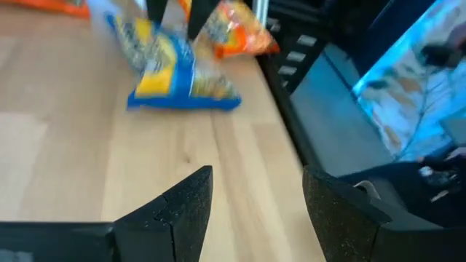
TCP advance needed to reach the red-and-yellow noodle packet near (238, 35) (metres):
0.279
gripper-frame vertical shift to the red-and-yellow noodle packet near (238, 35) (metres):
up: 0.073
